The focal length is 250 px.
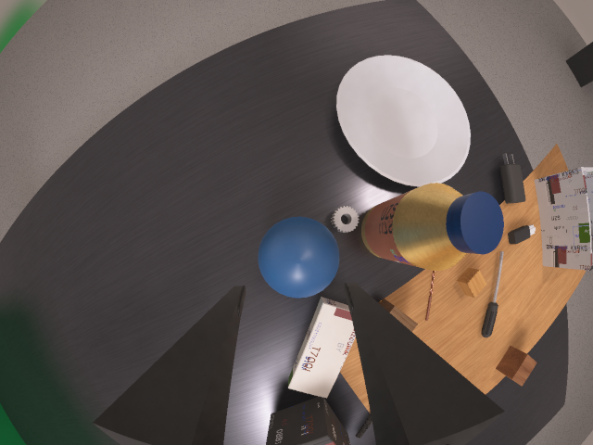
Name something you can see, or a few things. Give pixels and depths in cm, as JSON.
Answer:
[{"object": "gear", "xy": [350, 218], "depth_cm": 22.9}, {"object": "cube", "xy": [472, 282], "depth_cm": 21.5}, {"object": "plate", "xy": [403, 120], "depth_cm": 24.3}, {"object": "bottle", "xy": [433, 226], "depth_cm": 12.1}, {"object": "ball", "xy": [298, 257], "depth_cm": 17.4}, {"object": "box", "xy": [323, 349], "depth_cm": 21.3}]

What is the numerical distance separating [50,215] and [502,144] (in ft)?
2.076

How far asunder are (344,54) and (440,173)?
177 mm

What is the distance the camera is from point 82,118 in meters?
1.076

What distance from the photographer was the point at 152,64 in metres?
1.085

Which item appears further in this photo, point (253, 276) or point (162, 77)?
point (162, 77)

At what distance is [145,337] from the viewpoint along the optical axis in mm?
237

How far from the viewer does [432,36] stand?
0.255m

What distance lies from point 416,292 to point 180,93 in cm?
34.5

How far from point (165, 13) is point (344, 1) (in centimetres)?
114.2

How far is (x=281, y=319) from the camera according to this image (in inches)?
9.35

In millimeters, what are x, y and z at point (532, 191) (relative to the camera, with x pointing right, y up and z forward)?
(322, 42, 241)

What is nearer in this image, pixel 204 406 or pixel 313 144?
pixel 204 406

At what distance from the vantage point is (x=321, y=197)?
0.800 feet

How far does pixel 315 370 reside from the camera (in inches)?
8.33

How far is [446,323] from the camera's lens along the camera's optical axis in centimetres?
23.4

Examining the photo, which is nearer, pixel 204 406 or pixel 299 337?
pixel 204 406

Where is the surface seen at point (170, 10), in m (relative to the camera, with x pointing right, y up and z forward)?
(-0.819, 1.382, 1.112)
